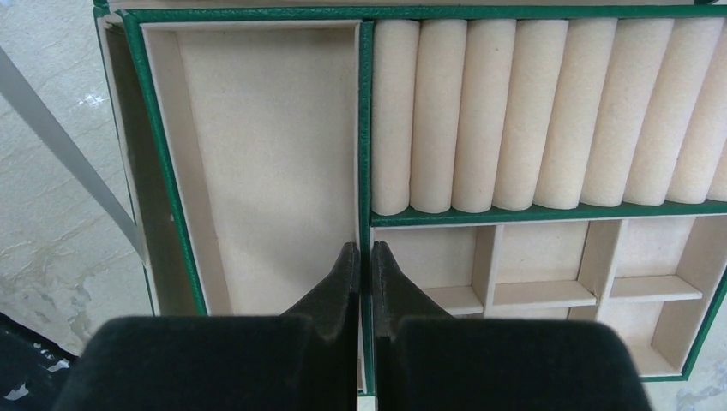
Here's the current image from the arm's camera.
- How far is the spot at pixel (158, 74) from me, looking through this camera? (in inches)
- About 4.3 inches
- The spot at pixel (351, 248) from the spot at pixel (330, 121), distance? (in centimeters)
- About 4.7 centimeters
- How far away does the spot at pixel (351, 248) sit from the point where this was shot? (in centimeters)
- About 13.1 centimeters
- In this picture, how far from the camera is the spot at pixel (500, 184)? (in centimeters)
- About 13.0 centimeters
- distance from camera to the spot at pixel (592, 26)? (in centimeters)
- About 11.3 centimeters
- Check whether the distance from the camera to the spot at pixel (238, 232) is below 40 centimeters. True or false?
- True
